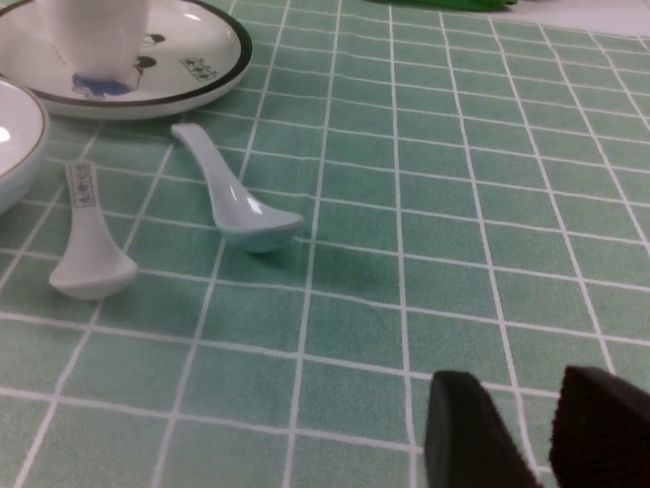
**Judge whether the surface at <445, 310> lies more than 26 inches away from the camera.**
No

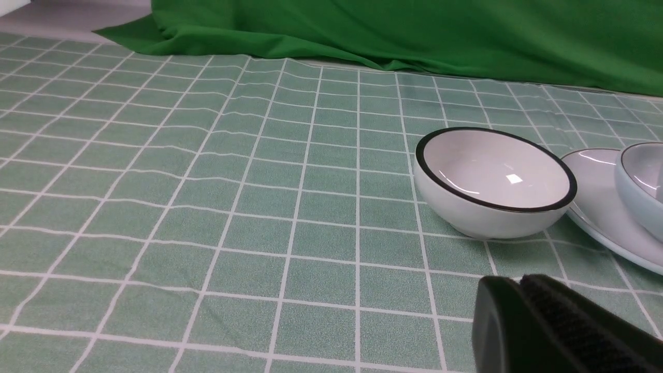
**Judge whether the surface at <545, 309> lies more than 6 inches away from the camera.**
No

